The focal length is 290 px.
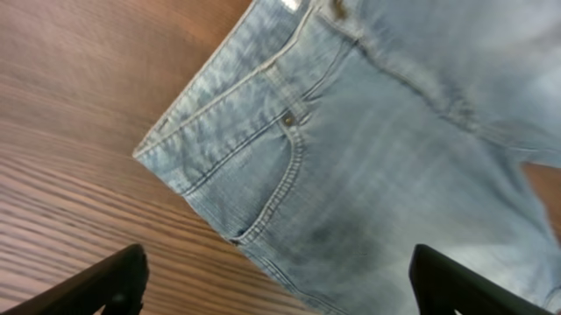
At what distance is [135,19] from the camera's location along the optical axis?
0.631ft

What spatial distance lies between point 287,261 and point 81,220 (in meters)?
0.164

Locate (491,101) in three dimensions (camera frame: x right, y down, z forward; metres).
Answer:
(0.220, -0.060, 0.294)

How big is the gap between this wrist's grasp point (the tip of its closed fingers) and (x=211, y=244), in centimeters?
15.1

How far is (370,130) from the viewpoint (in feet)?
0.846

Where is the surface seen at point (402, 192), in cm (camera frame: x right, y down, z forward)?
(12.0, 3.4, 27.9)

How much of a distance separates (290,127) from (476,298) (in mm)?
184

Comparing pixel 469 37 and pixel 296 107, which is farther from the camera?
pixel 469 37

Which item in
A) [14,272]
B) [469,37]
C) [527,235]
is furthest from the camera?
[527,235]

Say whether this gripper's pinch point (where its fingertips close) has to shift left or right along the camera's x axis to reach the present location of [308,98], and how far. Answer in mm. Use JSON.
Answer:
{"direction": "right", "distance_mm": 24}

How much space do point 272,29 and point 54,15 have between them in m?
0.143

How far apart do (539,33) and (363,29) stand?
8.40 inches

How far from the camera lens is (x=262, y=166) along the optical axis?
0.234 m

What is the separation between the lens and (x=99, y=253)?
208 millimetres

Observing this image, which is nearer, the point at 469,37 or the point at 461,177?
the point at 469,37

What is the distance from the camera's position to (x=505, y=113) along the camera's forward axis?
0.992ft

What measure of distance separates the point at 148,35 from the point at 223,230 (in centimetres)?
15.6

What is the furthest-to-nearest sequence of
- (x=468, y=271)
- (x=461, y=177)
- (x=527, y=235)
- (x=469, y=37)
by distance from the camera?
1. (x=527, y=235)
2. (x=461, y=177)
3. (x=469, y=37)
4. (x=468, y=271)

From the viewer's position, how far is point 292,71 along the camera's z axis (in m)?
0.229

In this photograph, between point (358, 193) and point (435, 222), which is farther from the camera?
point (435, 222)

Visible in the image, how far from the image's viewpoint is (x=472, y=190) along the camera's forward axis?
0.305 m

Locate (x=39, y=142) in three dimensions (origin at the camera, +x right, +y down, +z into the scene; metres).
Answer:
(-0.160, -0.011, 0.187)

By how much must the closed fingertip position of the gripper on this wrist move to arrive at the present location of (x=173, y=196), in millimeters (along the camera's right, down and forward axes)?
(-81, -4, 122)

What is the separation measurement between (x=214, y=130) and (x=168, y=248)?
0.099m

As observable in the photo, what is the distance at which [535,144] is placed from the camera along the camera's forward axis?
323mm

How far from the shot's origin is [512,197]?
32.5cm

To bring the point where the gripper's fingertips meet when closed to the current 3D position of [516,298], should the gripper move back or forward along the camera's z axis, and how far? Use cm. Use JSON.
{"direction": "back", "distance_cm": 3.6}
